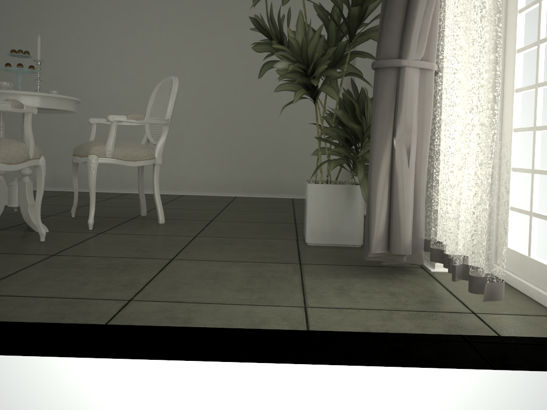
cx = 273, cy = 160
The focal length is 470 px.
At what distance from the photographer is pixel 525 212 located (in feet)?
6.30

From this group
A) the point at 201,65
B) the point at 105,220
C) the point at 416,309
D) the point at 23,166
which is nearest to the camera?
the point at 416,309

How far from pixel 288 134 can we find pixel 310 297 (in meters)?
3.55

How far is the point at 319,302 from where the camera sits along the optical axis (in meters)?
1.70

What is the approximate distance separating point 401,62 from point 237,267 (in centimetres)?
116

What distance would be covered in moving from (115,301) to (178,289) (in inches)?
9.7

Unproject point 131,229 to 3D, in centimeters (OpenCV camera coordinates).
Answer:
(-91, 45, 303)

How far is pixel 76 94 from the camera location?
207 inches

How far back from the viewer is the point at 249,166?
5.23 metres

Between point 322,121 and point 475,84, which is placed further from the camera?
point 322,121

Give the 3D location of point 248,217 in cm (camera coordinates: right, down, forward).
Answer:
(-20, 45, 372)

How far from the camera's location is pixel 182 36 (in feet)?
17.1

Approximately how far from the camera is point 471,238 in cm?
154

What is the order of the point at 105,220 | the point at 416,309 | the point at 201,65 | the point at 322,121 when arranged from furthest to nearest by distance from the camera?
the point at 201,65
the point at 105,220
the point at 322,121
the point at 416,309

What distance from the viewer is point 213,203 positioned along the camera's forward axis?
4515 mm

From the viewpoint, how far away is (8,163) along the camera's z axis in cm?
229

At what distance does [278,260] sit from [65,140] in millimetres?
3854

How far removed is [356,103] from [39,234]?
1.87m

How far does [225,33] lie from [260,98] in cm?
82

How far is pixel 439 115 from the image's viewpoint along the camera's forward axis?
6.36 feet

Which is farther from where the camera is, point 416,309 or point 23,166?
point 23,166

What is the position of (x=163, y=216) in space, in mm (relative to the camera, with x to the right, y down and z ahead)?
(-774, 393, 3308)

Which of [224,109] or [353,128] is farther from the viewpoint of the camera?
[224,109]
